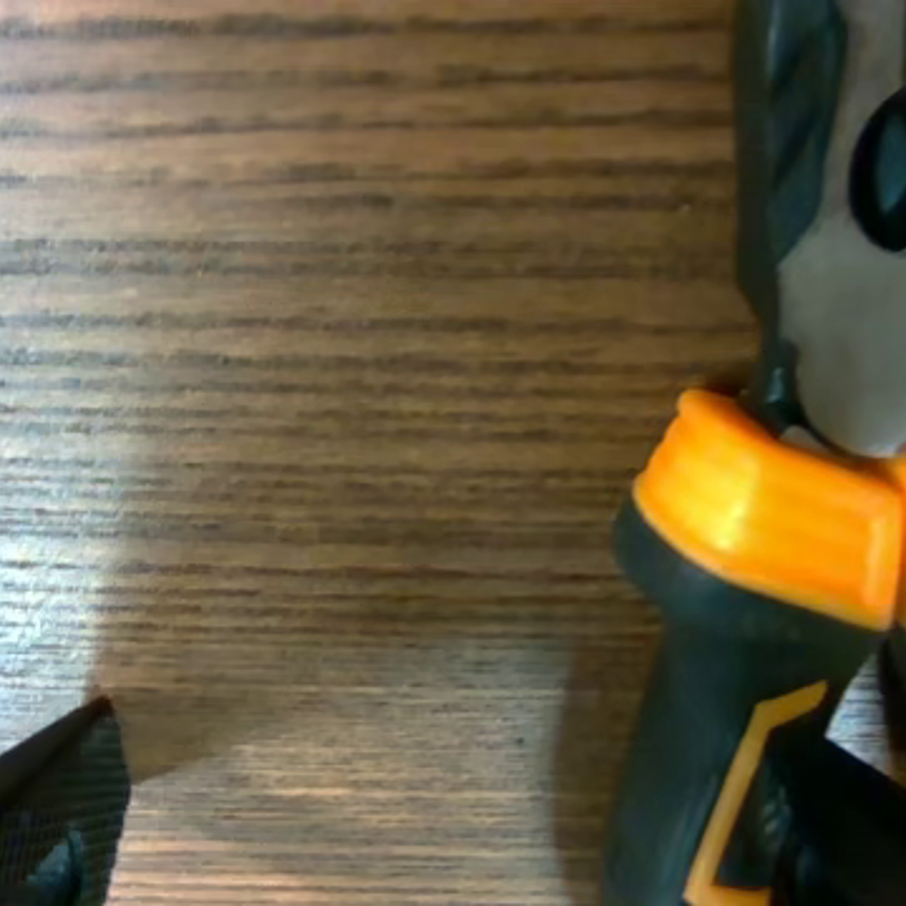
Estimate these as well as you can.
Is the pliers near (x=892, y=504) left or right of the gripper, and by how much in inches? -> 1.4 inches right.
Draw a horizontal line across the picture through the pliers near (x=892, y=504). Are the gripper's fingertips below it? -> Yes.
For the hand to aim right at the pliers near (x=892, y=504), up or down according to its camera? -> Up.
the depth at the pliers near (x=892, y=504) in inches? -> 2.5 inches.
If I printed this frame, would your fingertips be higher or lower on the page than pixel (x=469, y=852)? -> Higher.
